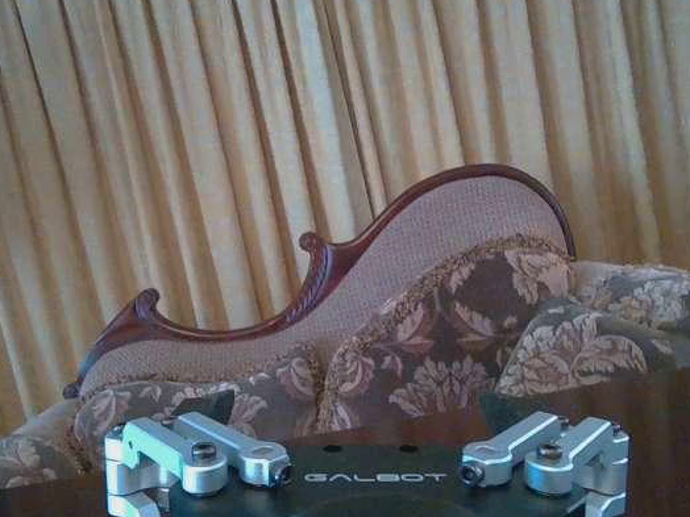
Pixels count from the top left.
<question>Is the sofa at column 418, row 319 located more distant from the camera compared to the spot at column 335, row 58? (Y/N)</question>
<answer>N.</answer>
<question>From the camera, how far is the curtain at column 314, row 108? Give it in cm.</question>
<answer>208 centimetres.</answer>
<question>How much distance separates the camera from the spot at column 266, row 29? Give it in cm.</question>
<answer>207 centimetres.</answer>
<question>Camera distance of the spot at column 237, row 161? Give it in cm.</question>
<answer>214 centimetres.</answer>
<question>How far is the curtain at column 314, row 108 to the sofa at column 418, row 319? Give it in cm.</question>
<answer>109 centimetres.</answer>
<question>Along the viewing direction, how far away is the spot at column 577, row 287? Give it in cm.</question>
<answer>134 centimetres.</answer>
